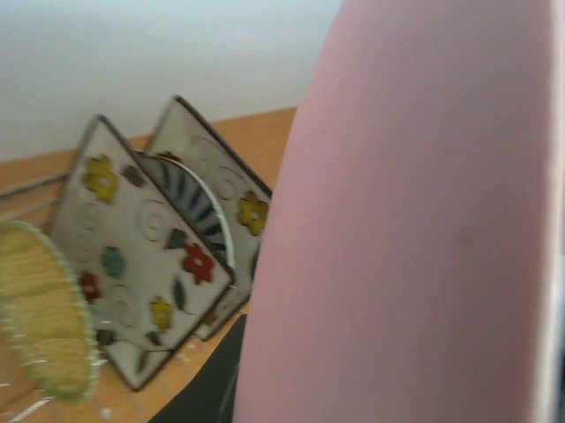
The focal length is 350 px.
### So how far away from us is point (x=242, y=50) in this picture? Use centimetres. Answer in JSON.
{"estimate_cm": 61.5}

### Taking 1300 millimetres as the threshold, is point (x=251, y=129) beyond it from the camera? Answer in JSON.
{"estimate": false}

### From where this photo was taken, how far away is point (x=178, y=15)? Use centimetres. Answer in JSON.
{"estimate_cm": 48.6}

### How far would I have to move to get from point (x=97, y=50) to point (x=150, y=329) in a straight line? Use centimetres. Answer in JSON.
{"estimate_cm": 36.9}

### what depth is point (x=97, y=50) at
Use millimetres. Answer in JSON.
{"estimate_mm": 454}

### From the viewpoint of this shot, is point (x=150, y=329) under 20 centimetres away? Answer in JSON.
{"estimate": false}

